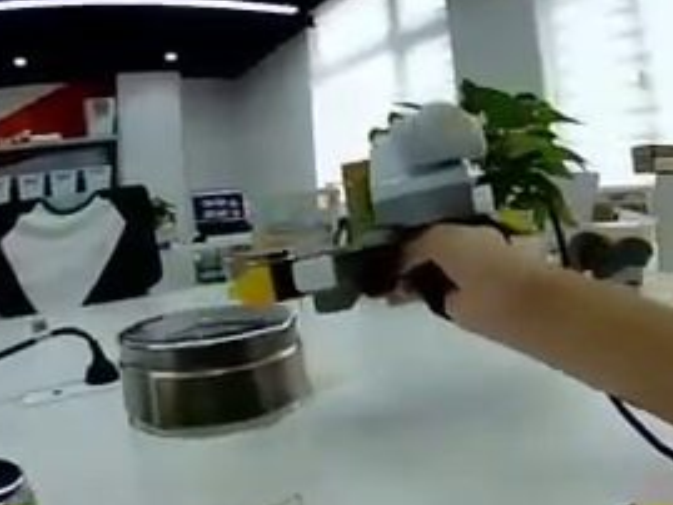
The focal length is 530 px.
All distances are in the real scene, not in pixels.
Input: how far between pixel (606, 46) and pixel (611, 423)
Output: ~2.43m
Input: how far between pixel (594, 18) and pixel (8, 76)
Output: ~5.12m
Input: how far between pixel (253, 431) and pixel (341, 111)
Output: ~4.13m
